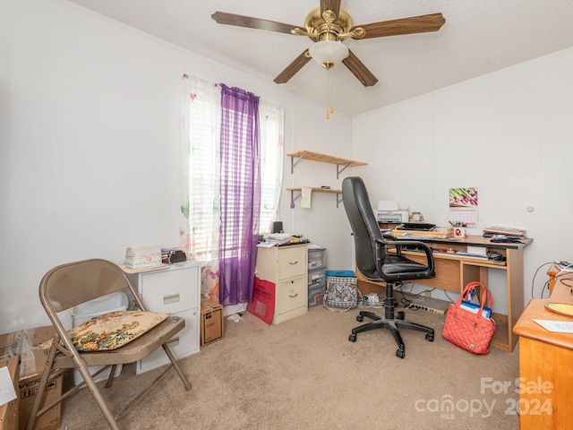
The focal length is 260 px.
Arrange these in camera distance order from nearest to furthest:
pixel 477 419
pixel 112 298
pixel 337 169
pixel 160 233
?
pixel 477 419, pixel 112 298, pixel 160 233, pixel 337 169

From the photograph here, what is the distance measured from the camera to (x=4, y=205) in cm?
154

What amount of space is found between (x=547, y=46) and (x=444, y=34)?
3.21 ft

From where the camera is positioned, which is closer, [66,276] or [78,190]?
[66,276]

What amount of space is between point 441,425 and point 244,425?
3.19 feet

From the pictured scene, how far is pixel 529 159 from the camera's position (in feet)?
7.79

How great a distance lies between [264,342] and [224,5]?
97.4 inches

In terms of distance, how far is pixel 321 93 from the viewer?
3.05m

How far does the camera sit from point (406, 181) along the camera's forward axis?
3217 mm

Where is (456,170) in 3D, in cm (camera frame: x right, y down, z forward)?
(186, -49, 281)

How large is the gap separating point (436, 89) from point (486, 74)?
454mm

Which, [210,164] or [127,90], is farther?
[210,164]

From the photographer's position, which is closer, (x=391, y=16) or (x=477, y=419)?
(x=477, y=419)

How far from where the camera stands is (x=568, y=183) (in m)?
2.19

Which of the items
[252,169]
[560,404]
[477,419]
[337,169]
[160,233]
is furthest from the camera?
[337,169]

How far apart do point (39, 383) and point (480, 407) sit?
2214 millimetres

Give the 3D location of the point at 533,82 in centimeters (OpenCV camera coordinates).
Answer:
(226, -121, 235)

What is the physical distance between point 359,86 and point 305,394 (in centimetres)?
287

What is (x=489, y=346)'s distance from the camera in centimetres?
198

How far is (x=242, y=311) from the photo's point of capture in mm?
2623

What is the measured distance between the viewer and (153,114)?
2084 millimetres

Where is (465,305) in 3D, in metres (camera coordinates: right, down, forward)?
(1.40, 0.71, 2.01)

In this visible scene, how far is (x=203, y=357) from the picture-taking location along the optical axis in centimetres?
184
